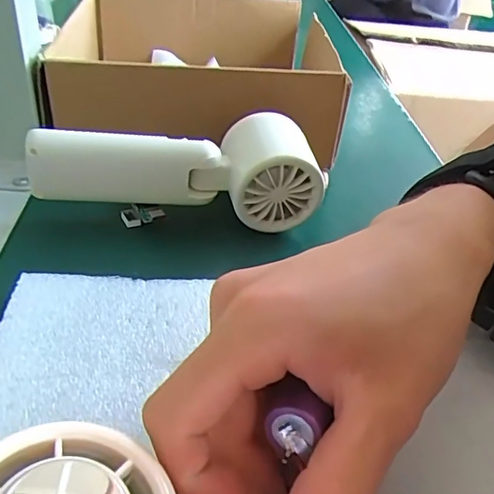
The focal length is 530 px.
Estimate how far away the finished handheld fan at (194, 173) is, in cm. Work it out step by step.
Endpoints: (30, 190), (320, 169)
True size ~ 17.3 cm
Apparent size = sqrt((320 - 30)**2 + (190 - 169)**2) = 291 px
Distance = focal length * true size / apparent size = 530 * 17.3 / 291 = 31.5 cm
